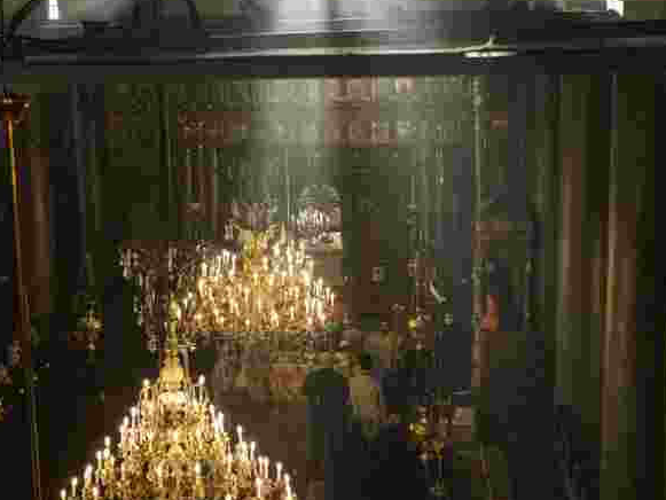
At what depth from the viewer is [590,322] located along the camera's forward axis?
11678 mm

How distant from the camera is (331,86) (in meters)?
14.9

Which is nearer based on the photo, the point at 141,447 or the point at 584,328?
the point at 141,447

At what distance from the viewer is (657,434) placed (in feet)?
27.8

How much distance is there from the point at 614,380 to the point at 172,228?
9517mm

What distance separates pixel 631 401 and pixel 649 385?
0.73 ft

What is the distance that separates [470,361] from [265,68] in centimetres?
1060

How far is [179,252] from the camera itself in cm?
1066

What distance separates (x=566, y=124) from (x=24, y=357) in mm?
11203

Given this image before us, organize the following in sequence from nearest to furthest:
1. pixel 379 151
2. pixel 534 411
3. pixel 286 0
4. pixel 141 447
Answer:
pixel 141 447 < pixel 534 411 < pixel 379 151 < pixel 286 0

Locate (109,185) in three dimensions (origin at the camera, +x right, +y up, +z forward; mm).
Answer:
(-4092, 1184, 16960)

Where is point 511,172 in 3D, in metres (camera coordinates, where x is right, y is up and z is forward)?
(3.05, 1.33, 16.31)

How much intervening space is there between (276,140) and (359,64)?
40.8 feet

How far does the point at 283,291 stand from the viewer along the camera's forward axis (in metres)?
10.3

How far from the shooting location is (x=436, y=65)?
3163 millimetres

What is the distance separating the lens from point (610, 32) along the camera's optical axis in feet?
11.5

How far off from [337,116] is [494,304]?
394 cm

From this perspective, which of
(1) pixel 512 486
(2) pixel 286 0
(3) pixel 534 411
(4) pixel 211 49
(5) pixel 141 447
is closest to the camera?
(4) pixel 211 49

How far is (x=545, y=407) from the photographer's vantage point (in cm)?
1324

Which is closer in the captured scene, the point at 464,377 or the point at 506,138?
the point at 464,377

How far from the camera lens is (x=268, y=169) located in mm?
16120

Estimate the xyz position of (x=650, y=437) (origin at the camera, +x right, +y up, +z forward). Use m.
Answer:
(2.75, -1.62, 8.48)

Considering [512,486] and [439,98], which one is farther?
[439,98]
